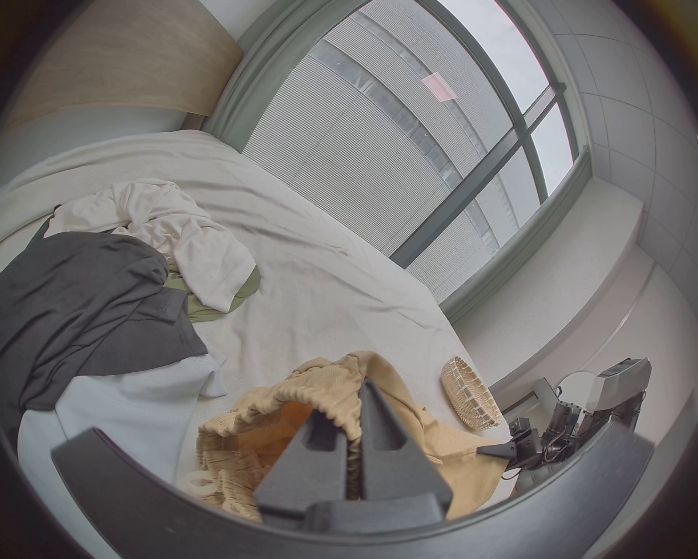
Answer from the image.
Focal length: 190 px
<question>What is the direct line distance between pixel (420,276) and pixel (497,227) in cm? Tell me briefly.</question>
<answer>Measured in 3D, the distance from pixel (420,276) to pixel (497,227) is 86.6 cm.</answer>
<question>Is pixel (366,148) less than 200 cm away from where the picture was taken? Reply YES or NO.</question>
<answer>YES.</answer>
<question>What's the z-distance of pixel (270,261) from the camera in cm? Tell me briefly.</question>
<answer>From where the picture was taken, pixel (270,261) is about 39.2 cm away.</answer>
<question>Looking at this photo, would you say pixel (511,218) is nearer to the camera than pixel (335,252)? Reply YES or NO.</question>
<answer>NO.</answer>
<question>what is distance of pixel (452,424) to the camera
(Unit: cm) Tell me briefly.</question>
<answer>From where the picture was taken, pixel (452,424) is about 37.8 cm away.</answer>
